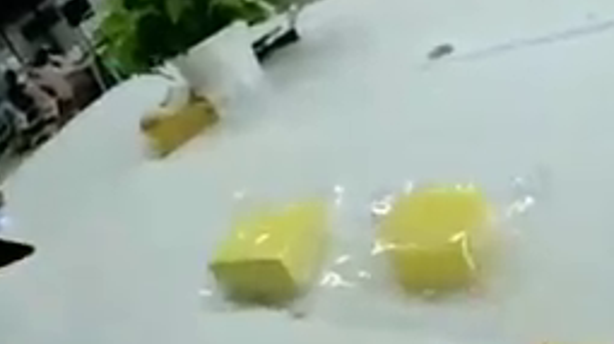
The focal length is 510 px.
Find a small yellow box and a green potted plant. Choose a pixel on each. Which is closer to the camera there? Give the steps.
Small yellow box: pixel (268, 258), depth ≈ 39.1 cm
Green potted plant: pixel (184, 13), depth ≈ 84.4 cm
Compare the depths: 39.1 < 84.4
Closer to the camera: small yellow box
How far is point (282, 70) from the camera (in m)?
0.984
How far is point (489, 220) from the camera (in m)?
0.315
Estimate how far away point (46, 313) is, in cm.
59.7
